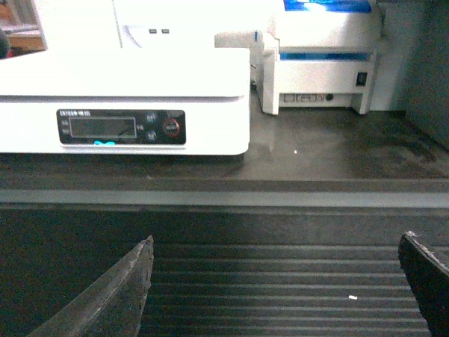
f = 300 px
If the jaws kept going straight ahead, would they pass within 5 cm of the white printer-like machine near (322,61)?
No

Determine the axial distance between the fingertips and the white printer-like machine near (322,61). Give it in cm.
39.5 cm

